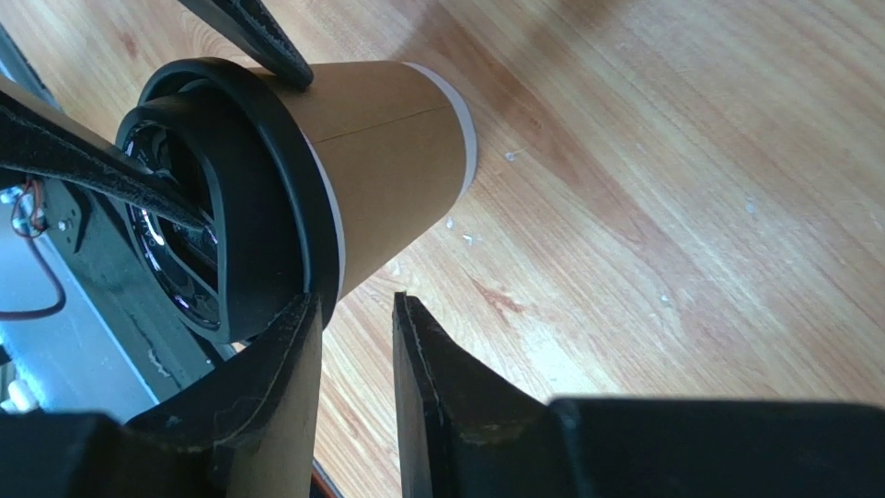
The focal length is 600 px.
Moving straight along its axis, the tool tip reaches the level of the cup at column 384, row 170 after 39 mm.
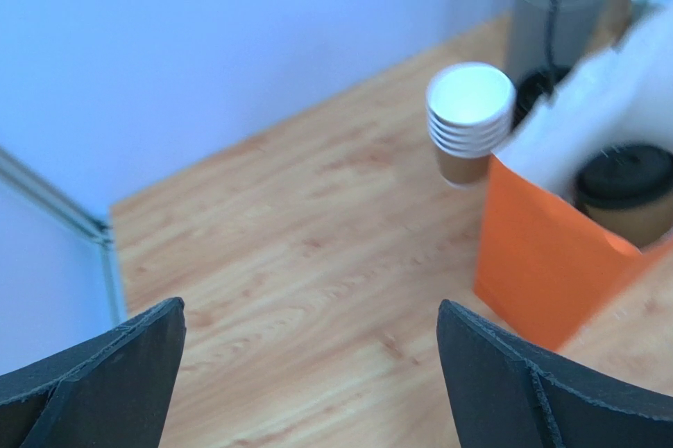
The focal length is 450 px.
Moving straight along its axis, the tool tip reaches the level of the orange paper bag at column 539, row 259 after 145 mm.
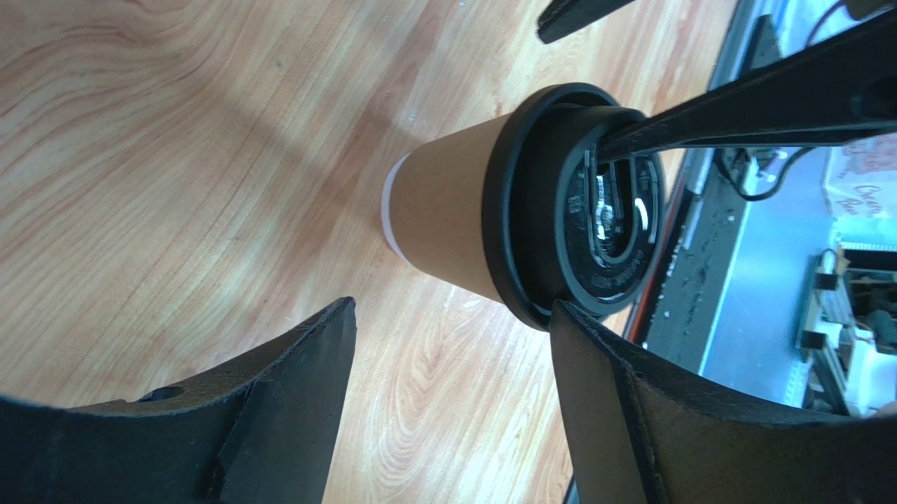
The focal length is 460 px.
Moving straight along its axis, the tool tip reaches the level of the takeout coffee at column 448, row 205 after 37 mm.
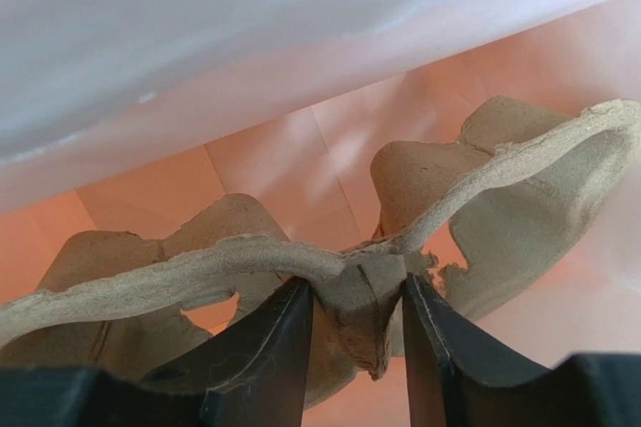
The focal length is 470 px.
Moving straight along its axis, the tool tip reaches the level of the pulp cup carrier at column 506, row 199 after 27 mm.
